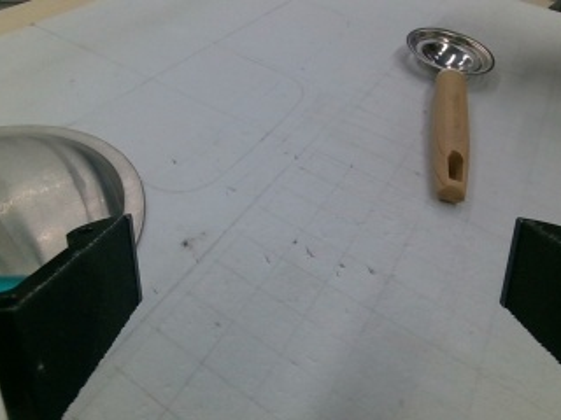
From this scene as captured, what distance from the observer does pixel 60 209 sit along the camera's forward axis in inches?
7.44

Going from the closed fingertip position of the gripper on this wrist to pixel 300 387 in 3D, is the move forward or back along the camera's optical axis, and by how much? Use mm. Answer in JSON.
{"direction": "forward", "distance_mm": 31}

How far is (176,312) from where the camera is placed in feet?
0.53

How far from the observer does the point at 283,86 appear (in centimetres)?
28.5

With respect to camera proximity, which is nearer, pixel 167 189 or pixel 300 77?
pixel 167 189

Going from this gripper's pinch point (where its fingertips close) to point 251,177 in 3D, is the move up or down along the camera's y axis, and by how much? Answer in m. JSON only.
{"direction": "up", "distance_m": 0.026}

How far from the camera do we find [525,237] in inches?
3.19

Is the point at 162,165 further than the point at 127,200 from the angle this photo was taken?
Yes

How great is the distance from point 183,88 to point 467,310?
8.90 inches

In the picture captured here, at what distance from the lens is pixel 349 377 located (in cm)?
14.9

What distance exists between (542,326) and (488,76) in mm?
319

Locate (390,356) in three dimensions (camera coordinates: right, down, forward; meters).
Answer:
(0.045, 0.060, 0.156)

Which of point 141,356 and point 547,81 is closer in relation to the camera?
point 141,356

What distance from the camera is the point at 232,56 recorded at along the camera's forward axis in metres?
0.31

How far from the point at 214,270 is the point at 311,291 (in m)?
0.04

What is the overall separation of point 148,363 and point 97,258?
0.08 meters

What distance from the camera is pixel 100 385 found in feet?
0.45

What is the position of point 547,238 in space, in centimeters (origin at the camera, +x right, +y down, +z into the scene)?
(5.3, 0.6, 7.5)

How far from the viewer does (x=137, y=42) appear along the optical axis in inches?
12.13

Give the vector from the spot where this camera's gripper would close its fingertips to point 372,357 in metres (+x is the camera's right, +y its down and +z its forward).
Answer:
(0.027, 0.053, 0.041)

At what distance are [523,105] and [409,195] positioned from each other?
162 millimetres

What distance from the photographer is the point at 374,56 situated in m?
0.34

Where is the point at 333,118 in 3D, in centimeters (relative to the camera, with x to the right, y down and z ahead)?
(3.7, -6.4, 26.5)

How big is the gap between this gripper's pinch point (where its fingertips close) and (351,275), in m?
0.07

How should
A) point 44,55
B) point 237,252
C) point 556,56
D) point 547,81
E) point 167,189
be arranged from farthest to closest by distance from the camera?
point 556,56 > point 547,81 > point 44,55 > point 167,189 > point 237,252

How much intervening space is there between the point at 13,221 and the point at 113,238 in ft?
0.43

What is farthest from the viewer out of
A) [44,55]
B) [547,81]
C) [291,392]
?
[547,81]
